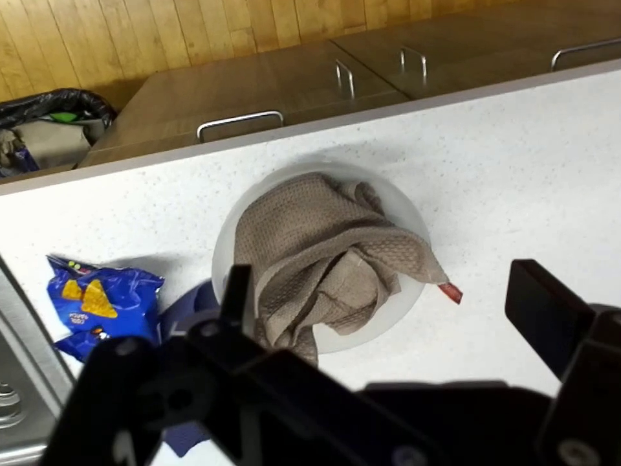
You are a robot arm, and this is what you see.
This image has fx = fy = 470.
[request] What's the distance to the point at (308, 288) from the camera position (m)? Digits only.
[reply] 0.436
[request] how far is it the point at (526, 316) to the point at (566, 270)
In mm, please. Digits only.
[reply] 459
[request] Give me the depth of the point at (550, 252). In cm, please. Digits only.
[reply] 53.6
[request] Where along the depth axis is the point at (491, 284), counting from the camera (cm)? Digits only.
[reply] 54.8
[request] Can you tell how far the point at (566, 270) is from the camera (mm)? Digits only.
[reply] 552
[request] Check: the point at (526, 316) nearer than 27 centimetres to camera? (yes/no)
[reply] Yes
